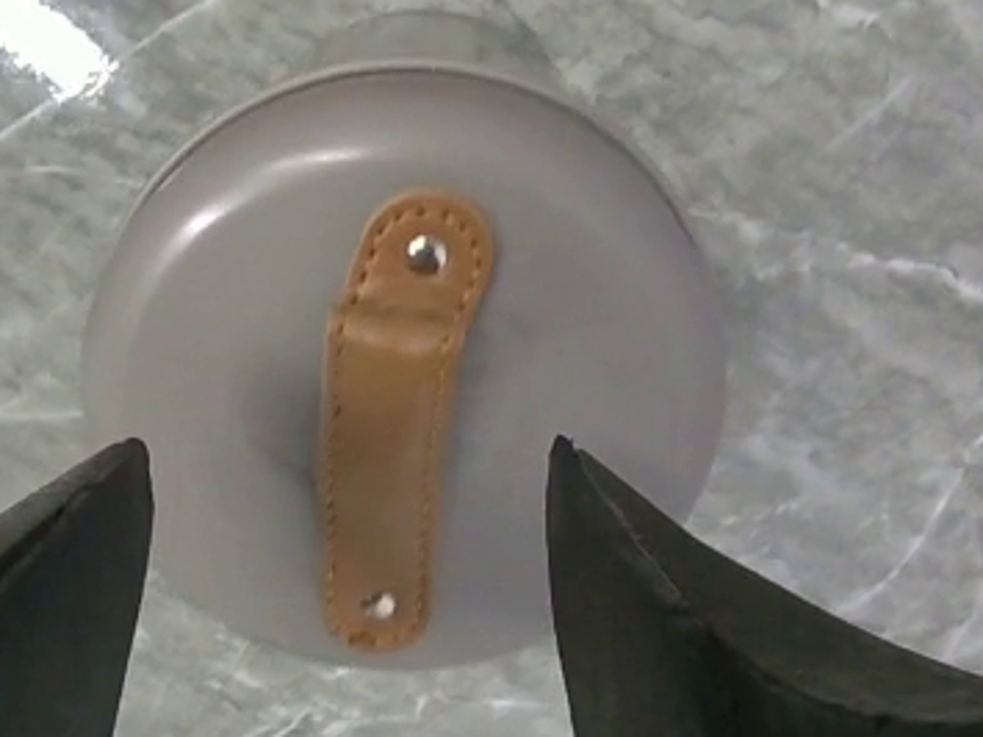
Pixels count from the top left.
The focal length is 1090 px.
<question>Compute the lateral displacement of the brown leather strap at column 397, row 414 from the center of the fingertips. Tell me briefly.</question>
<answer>0.8 centimeters to the right.</answer>
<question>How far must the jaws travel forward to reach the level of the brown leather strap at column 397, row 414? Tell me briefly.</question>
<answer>Something like 1.1 centimeters.</answer>
